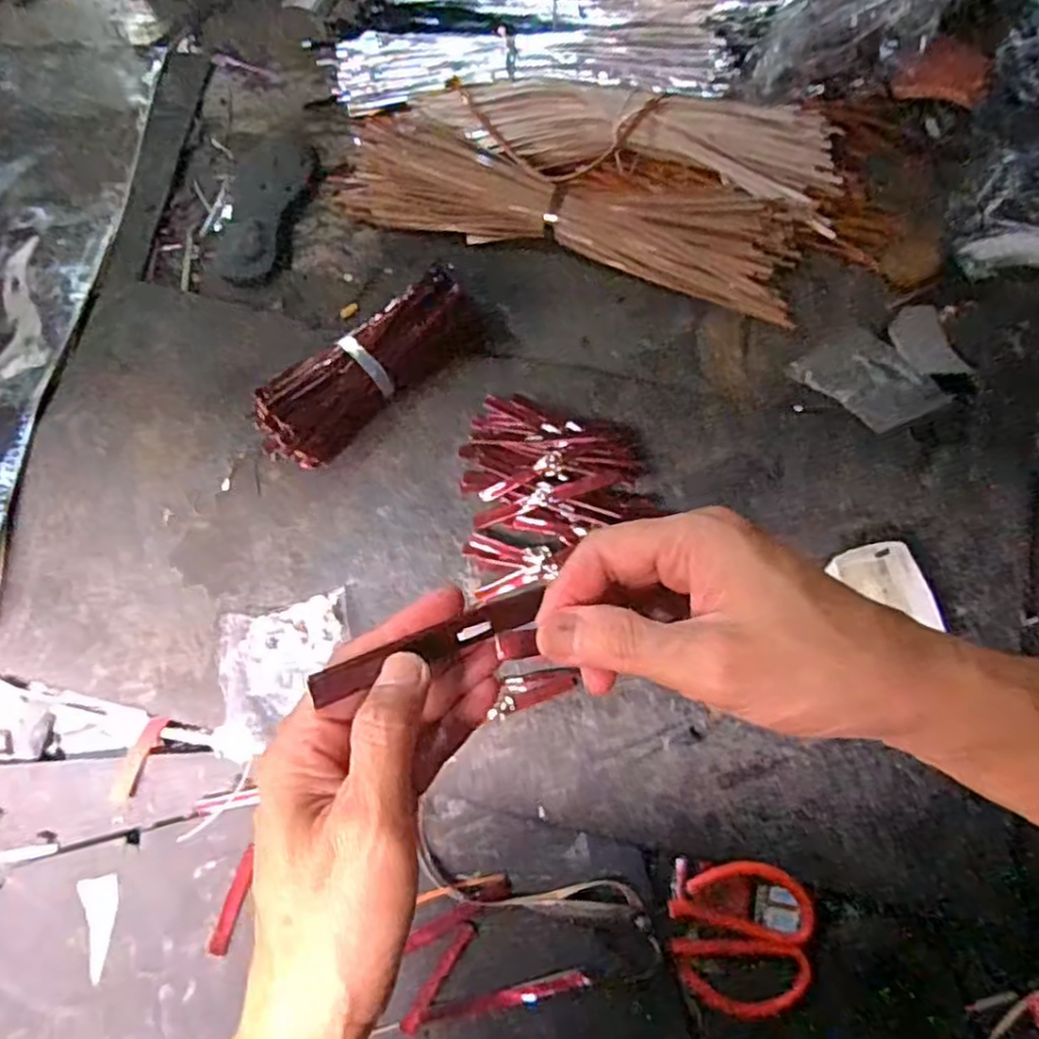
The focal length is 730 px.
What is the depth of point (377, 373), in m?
0.74
